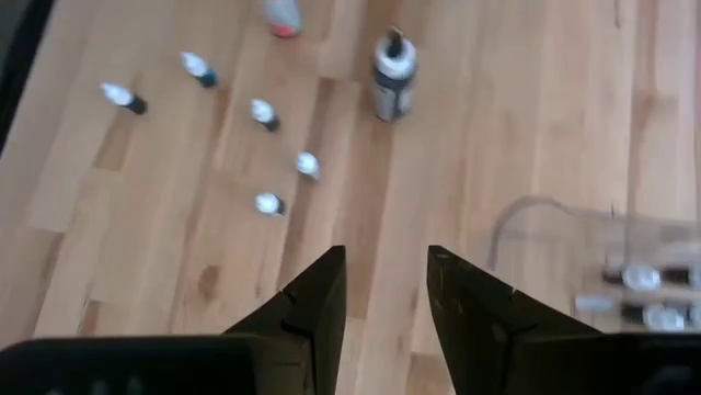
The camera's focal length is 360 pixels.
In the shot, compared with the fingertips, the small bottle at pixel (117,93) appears higher.
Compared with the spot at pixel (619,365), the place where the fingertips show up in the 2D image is higher.
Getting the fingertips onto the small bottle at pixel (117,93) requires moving 24 cm left, 3 cm up and 25 cm forward.
